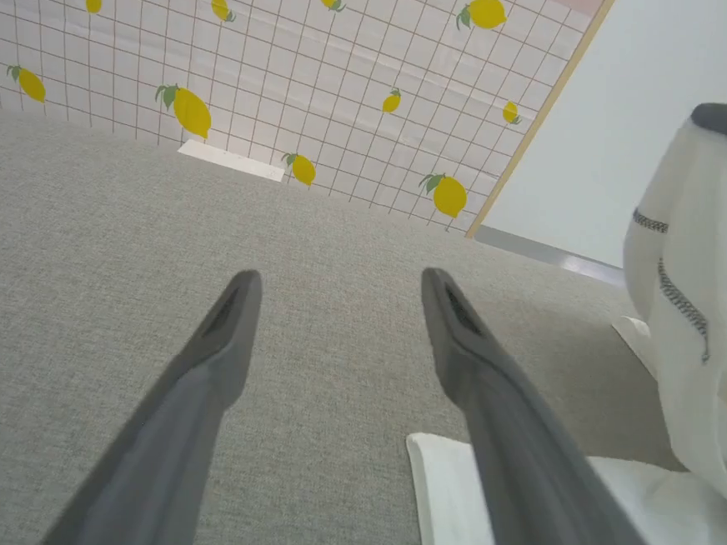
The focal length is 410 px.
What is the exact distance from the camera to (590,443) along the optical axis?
0.849 feet

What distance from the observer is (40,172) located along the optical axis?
0.27 m

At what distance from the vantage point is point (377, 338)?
0.26 m

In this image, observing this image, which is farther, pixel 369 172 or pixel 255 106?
pixel 369 172

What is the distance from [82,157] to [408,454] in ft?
1.08

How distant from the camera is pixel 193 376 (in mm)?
77

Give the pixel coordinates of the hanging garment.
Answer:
[726,344]

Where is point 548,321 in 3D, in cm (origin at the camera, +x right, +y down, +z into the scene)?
(15.2, 4.0, 35.7)

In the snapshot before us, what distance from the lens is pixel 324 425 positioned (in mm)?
201

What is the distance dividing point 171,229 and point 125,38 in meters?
0.71

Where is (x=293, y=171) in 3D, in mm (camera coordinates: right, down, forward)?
(-159, -231, 906)

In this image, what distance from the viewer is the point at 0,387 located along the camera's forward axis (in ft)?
0.50

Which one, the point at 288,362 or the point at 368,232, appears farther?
the point at 368,232

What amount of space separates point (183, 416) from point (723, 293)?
0.23 meters

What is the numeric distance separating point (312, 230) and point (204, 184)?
4.08 inches

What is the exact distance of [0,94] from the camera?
0.77 meters

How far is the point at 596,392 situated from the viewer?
0.989 feet
